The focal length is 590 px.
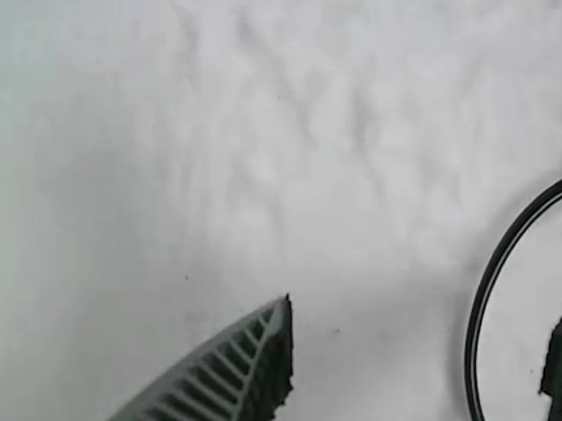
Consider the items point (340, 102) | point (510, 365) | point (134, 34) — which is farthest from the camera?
point (134, 34)

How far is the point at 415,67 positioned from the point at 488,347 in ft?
0.240

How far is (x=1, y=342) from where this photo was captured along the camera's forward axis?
0.575 ft

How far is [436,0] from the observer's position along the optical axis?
0.510ft

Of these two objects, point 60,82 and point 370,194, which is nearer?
point 370,194

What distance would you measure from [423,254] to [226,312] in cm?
5.4

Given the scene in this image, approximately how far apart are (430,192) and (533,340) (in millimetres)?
43

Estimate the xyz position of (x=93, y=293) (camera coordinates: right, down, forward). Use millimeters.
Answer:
(-52, 23, 170)

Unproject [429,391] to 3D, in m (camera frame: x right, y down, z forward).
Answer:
(0.036, 0.044, 0.143)

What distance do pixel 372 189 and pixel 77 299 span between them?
88mm

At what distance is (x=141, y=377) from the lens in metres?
0.163

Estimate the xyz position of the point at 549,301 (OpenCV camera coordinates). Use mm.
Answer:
(63, 21, 137)

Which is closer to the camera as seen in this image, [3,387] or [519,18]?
[519,18]

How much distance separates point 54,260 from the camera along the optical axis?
175 millimetres

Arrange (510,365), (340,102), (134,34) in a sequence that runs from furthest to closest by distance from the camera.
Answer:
(134,34)
(340,102)
(510,365)

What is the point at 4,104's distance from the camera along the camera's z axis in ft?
0.618

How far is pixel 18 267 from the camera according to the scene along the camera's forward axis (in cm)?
17.8

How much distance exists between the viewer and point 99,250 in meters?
0.172

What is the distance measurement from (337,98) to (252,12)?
0.037 meters

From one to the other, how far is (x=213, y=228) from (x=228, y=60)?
0.159 feet

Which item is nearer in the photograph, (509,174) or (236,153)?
(509,174)

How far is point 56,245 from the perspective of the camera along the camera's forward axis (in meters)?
0.176

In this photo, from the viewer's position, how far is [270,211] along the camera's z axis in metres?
0.159
